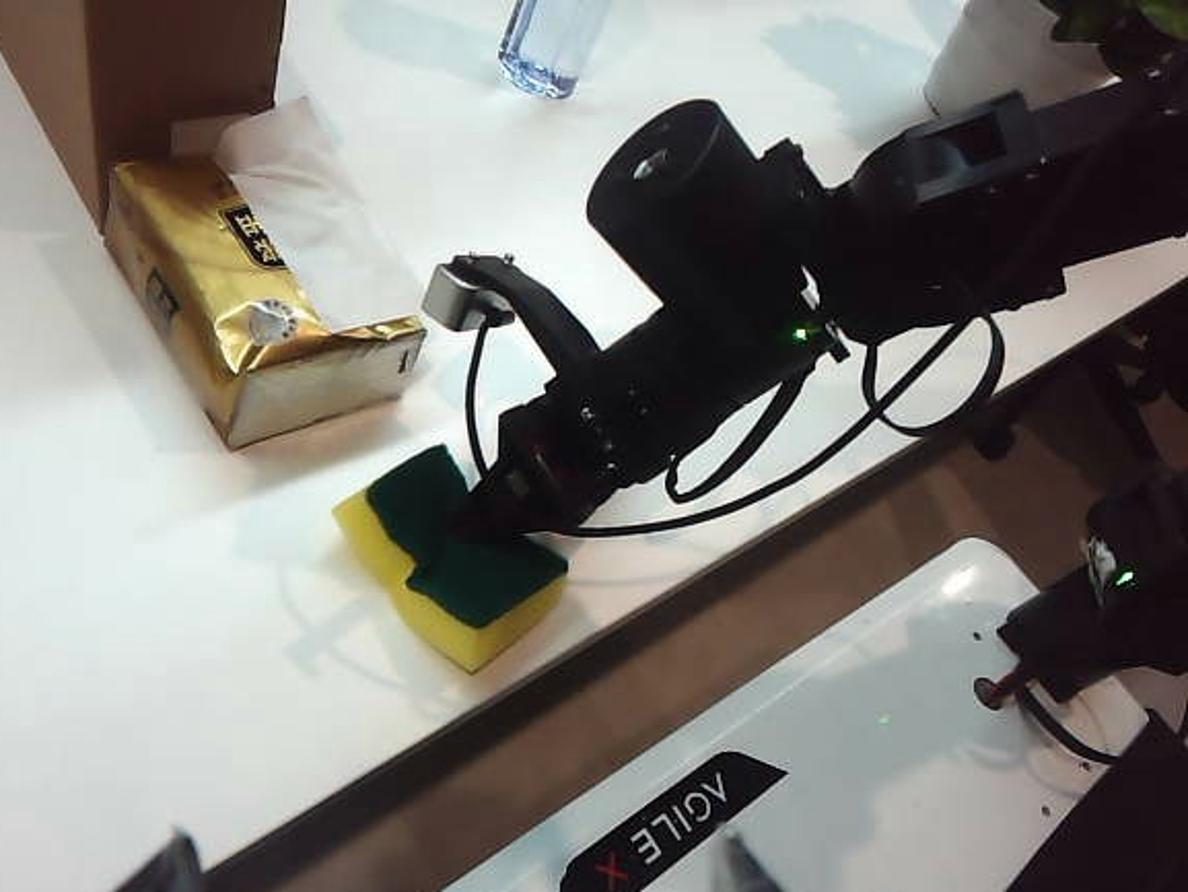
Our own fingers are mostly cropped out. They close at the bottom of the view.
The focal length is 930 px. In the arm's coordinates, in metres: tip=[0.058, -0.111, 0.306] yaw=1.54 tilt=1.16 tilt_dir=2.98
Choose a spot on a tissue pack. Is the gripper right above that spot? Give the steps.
Tissue pack: pixel (252, 310)
Where the gripper would land: below the image
Offset right in the image: about -0.067 m
Offset up in the image: about 0.291 m
Image right, in the arm's axes = (cos(yaw), sin(yaw)) = (cos(1.54), sin(1.54)) = (0.031, 1.000)
Image up, in the arm's axes = (-sin(yaw), cos(yaw)) = (-1.000, 0.031)
Move = offset right * image right + offset up * image up = -0.067 * (0.031, 1.000) + 0.291 * (-1.000, 0.031) = (-0.293, -0.058) m
New position = tip + move = (0.058, -0.111) + (-0.293, -0.058) = (-0.235, -0.169) m
Length of the move = sqrt((-0.293)^2 + (-0.058)^2) = 0.299 m
Lined up (within 0.02 m)? 0.299 >= 0.02, so no
